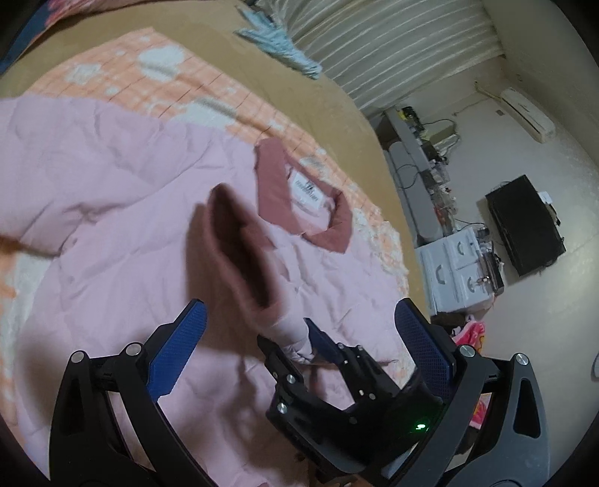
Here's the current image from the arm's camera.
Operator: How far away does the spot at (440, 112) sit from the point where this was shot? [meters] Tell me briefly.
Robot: Somewhere near 2.33 m.
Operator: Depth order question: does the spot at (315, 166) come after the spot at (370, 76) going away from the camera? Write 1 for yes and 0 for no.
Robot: 0
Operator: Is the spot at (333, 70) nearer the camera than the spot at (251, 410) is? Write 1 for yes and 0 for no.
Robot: 0
